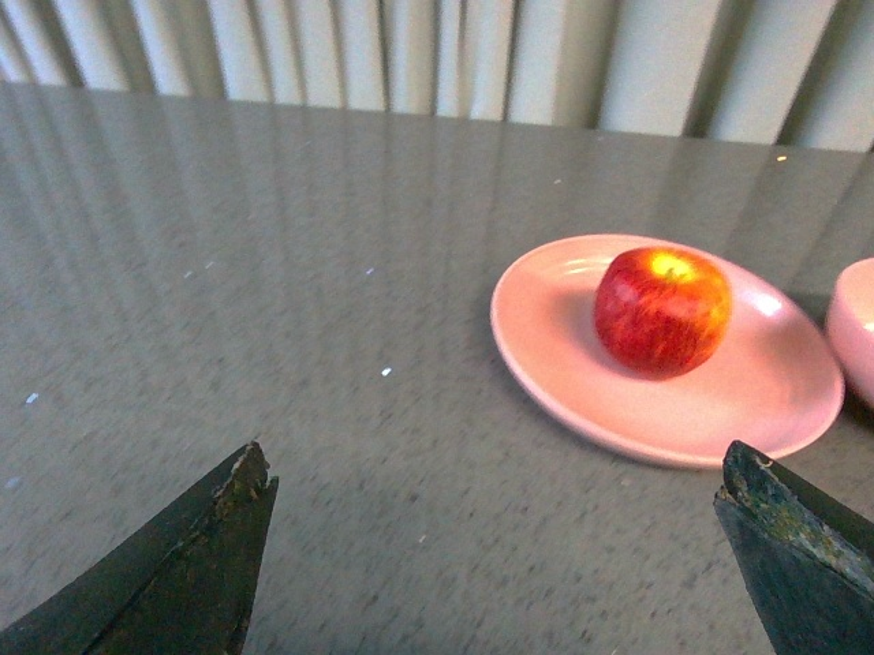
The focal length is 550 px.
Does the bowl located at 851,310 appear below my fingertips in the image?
no
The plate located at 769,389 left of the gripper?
no
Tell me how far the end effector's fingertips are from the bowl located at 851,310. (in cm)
about 28.8 centimeters
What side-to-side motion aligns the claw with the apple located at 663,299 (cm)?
10.5 centimeters to the right
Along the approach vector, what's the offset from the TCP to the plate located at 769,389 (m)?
about 0.176 meters
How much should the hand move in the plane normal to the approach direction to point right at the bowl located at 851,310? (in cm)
21.5 centimeters to the right, then 6.4 centimeters down
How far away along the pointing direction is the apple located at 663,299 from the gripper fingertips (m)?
about 0.169 meters
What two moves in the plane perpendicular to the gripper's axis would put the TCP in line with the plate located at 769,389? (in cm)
18.3 centimeters to the right, then 11.4 centimeters down
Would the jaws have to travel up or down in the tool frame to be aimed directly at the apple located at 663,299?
down
